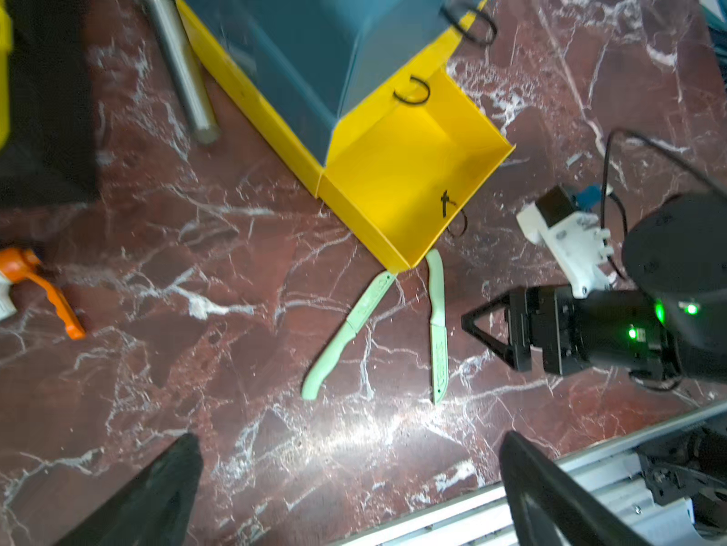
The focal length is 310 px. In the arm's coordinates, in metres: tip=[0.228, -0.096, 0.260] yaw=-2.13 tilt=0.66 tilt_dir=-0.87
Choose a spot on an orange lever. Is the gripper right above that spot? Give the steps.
Orange lever: pixel (17, 262)
Where the gripper would land: (294, 357)
Offset right in the image ≈ -0.247 m
Offset up in the image ≈ 0.086 m
Image right, in the arm's axes = (cos(yaw), sin(yaw)) = (cos(-2.13), sin(-2.13)) = (-0.531, -0.848)
Image up, in the arm's axes = (-sin(yaw), cos(yaw)) = (0.848, -0.531)
Move = offset right * image right + offset up * image up = -0.247 * (-0.531, -0.848) + 0.086 * (0.848, -0.531) = (0.204, 0.164) m
Target = tip + move = (0.228, -0.096) + (0.204, 0.164) = (0.432, 0.068) m
Distance to move = sqrt(0.204^2 + 0.164^2) = 0.262 m
Lined up (within 0.02 m)? 0.262 >= 0.02, so no
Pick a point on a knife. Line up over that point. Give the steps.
Knife: pixel (354, 323)
Where the gripper would land: (294, 357)
Offset right in the image ≈ 0.065 m
Offset up in the image ≈ 0.036 m
Image right, in the arm's axes = (cos(yaw), sin(yaw)) = (cos(-2.13), sin(-2.13)) = (-0.531, -0.848)
Image up, in the arm's axes = (-sin(yaw), cos(yaw)) = (0.848, -0.531)
Move = offset right * image right + offset up * image up = 0.065 * (-0.531, -0.848) + 0.036 * (0.848, -0.531) = (-0.004, -0.074) m
Target = tip + move = (0.228, -0.096) + (-0.004, -0.074) = (0.224, -0.170) m
Distance to move = sqrt((-0.004)^2 + (-0.074)^2) = 0.074 m
Lined up before the move (within 0.02 m)? 0.074 >= 0.02, so no
